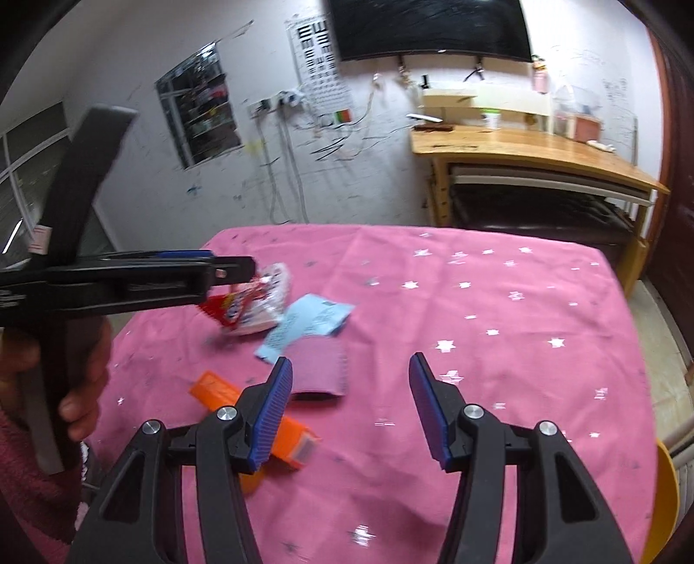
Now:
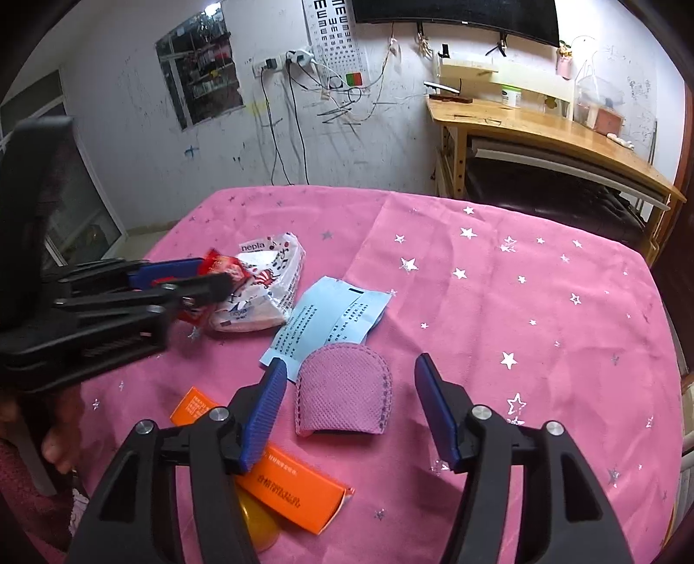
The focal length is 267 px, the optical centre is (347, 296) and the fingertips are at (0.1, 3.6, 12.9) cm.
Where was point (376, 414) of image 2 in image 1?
[335, 383]
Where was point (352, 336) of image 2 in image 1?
[322, 331]
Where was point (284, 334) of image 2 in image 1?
[274, 334]
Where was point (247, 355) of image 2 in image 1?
[247, 350]
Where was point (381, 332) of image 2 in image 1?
[346, 330]
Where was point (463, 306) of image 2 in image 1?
[412, 309]
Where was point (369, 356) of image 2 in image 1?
[331, 342]
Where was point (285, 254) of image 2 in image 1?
[276, 277]
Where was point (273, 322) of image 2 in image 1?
[268, 324]
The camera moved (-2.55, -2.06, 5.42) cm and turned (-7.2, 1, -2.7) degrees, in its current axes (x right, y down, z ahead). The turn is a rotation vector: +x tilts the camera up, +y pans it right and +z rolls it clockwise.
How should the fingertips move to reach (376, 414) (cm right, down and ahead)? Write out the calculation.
Match in image 1: (335, 383)
Lens distortion: too large to triangulate
Depth: about 11.2 cm
Right of the camera: about 1.3 cm
Down from the camera: about 5.4 cm
From the fingertips = (right, down, depth) - fingertips = (1.3, 5.4, 11.2) - (0.1, 3.6, 12.9) = (1.2, 1.8, -1.7) cm
Would the fingertips close on that exact spot? maybe
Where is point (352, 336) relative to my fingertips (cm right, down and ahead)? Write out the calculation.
Match in image 1: (322, 331)
Lens distortion: small
Corrected for the turn = (322, 331) rotated by (7.2, -1, 2.7) degrees = (317, 296)
Disparity in y = 296 - 336 = -40 px
Pixels from centre = 296 - 296 = 0 px
Depth = (focal length * move down - pixels from centre * move ahead) / disparity = (267 * (-2.06) - 0 * 5.42) / (-40) = (-550.02 - 0) / (-40) = -550.02 / (-40) = 13.8 cm
Right of the camera = (x - centre x) * depth / focal length = (352 - 347) * 13.8 / 267 = 0.3 cm
Down from the camera = (y - centre y) * depth / focal length = (336 - 296) * 13.8 / 267 = 2.1 cm
From the fingertips = (right, down, depth) - fingertips = (0.3, 2.1, 13.8) - (0.1, 3.6, 12.9) = (0.2, -1.5, 0.9) cm
Would the fingertips close on that exact spot? maybe
